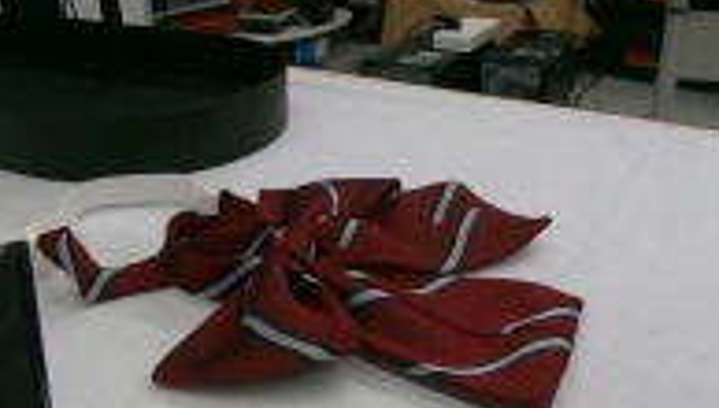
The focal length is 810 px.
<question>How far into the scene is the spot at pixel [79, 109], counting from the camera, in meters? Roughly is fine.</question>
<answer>0.44 m</answer>
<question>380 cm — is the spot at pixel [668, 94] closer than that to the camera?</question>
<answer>Yes</answer>
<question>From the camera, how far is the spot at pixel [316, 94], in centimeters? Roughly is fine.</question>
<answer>47 cm</answer>
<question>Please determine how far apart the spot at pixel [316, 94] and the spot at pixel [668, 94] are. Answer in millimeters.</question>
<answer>1512 mm</answer>
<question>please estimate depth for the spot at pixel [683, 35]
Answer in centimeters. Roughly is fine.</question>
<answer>176 cm</answer>
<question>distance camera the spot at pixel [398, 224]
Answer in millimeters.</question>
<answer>292 mm</answer>
